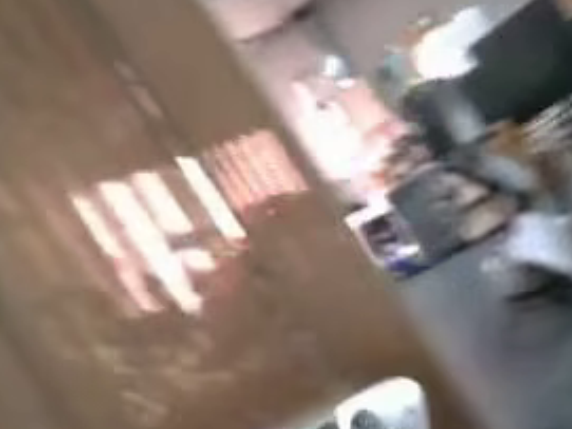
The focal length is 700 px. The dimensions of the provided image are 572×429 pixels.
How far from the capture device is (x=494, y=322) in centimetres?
376.9

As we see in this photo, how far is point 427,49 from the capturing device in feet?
21.45

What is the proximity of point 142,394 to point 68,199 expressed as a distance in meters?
0.42

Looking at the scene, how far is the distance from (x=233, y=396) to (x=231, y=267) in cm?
26.5

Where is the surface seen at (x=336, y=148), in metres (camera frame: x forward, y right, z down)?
(6.586, 0.482, -0.601)

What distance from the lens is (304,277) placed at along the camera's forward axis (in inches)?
49.82

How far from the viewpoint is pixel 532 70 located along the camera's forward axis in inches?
88.37

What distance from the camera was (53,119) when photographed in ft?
4.55

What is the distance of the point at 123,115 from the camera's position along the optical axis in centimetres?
140.4

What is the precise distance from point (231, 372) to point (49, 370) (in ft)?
1.21

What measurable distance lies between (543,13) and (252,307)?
4.646 ft

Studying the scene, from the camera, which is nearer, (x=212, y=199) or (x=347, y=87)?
(x=212, y=199)

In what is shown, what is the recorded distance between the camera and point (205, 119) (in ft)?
4.06

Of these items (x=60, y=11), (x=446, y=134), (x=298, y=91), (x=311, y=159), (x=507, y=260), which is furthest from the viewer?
(x=298, y=91)

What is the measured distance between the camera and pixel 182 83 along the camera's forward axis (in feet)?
4.01

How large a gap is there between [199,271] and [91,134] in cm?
34.0

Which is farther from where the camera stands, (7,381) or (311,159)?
(7,381)

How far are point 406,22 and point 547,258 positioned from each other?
3.96 metres

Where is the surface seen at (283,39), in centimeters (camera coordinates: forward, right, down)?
(653.7, -1.1, -158.9)

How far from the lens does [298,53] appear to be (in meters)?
6.55

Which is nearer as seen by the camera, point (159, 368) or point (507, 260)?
point (159, 368)

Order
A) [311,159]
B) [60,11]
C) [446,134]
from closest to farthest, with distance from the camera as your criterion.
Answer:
1. [311,159]
2. [60,11]
3. [446,134]

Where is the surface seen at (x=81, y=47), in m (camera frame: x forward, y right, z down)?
(1.392, -0.394, -0.319)
